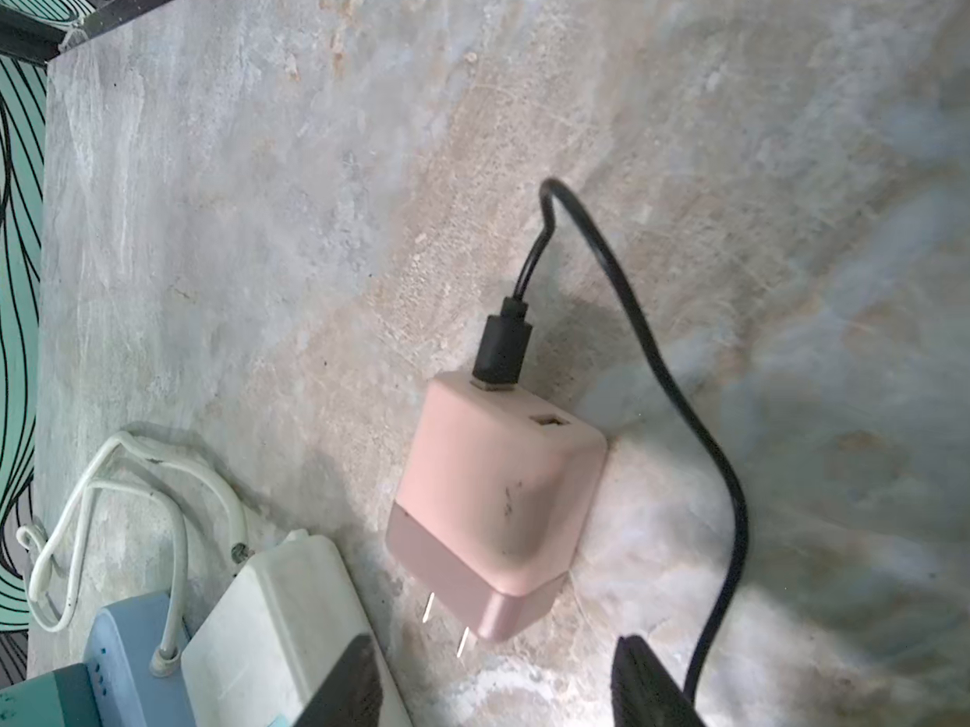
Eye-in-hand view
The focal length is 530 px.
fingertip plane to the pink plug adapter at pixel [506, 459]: 1.1 inches
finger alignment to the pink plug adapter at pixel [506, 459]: right by 0.2 inches, up by 0.9 inches
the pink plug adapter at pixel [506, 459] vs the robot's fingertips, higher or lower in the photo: higher
